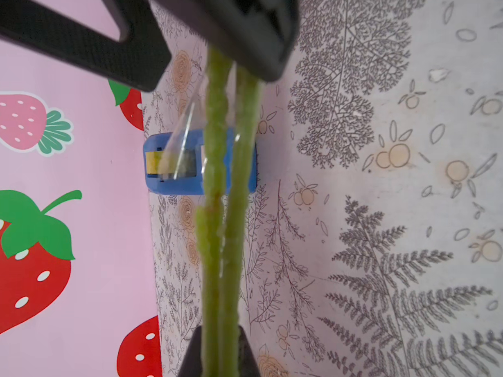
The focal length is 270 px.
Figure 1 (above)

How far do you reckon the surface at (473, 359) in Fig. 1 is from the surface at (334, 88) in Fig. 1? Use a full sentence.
Taking depth into account, the surface at (473, 359) in Fig. 1 and the surface at (334, 88) in Fig. 1 are 13.8 centimeters apart.
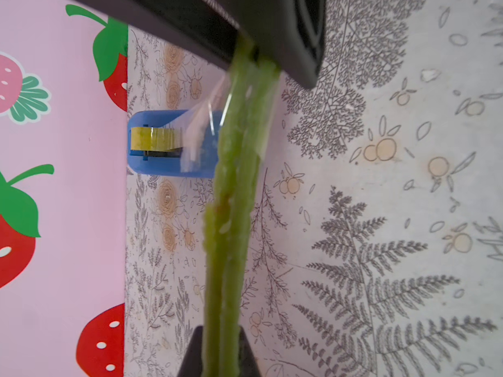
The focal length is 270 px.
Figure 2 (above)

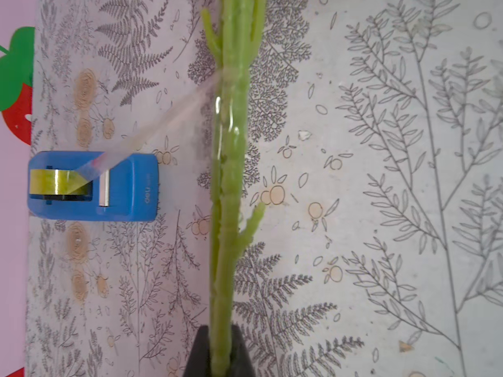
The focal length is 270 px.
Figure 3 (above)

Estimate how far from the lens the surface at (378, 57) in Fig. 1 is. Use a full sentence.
The depth of the surface at (378, 57) in Fig. 1 is 14.3 centimeters.
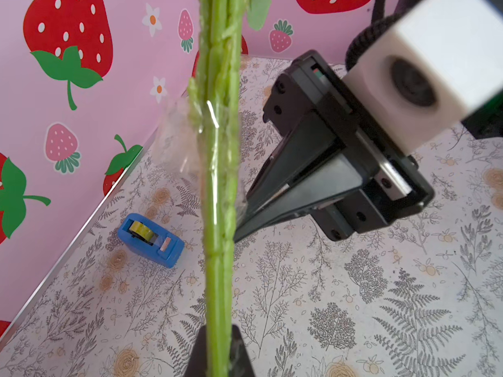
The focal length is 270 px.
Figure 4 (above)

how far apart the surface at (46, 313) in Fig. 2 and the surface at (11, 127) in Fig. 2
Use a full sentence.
The Euclidean distance from the surface at (46, 313) in Fig. 2 to the surface at (11, 127) in Fig. 2 measures 22.8 centimeters.
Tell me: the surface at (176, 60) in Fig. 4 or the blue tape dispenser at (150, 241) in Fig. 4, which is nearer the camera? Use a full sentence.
Comparing the surface at (176, 60) in Fig. 4 with the blue tape dispenser at (150, 241) in Fig. 4, the nearer to the camera is the blue tape dispenser at (150, 241) in Fig. 4.
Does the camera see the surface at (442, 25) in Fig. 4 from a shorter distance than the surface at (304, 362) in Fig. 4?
Yes.
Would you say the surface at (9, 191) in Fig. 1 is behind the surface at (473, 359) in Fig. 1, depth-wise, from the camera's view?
Yes.
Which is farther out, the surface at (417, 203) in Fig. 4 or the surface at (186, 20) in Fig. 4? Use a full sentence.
Between the surface at (417, 203) in Fig. 4 and the surface at (186, 20) in Fig. 4, the one lying at greater depth is the surface at (186, 20) in Fig. 4.
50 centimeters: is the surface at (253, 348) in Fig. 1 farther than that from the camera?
No.
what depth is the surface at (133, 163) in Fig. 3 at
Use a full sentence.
The depth at the surface at (133, 163) in Fig. 3 is 19.1 centimeters.
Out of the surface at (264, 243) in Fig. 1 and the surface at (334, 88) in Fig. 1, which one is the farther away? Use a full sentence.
Between the surface at (264, 243) in Fig. 1 and the surface at (334, 88) in Fig. 1, the more distant from the lens is the surface at (264, 243) in Fig. 1.
